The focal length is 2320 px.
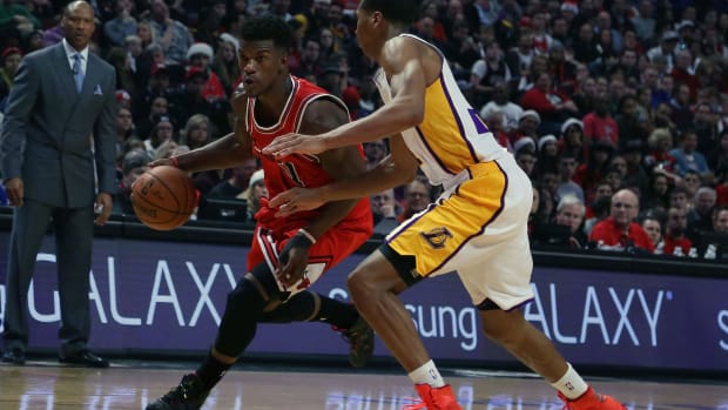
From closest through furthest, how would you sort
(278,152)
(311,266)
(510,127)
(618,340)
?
(278,152), (311,266), (618,340), (510,127)

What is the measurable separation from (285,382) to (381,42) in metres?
4.69

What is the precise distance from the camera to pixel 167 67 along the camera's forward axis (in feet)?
73.6

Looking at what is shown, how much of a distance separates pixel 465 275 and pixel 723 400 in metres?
5.60

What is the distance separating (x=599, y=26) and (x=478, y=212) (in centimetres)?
2370

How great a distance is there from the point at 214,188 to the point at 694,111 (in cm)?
1273

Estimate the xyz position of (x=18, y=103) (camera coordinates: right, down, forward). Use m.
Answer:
(-2.06, -0.60, 13.85)

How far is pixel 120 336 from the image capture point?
48.6 feet

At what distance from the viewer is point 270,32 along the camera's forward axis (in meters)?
9.48

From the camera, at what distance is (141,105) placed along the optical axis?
21744mm

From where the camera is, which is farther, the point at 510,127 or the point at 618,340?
the point at 510,127

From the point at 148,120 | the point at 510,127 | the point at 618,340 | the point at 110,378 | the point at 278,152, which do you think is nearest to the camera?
the point at 278,152

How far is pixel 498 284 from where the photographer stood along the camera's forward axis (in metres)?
9.02

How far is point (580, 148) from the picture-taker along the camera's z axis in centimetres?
2601

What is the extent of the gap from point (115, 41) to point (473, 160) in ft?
46.9

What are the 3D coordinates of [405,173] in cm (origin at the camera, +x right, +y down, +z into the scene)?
(17, -13, 932)

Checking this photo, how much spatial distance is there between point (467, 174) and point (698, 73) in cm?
2352

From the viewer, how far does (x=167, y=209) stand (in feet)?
33.4

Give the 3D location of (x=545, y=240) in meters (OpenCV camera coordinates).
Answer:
(1.40, 0.27, 17.91)

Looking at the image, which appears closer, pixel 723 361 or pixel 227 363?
pixel 227 363

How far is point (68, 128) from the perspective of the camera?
1412 cm

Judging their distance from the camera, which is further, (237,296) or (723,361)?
(723,361)

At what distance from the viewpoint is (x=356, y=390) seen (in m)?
13.0
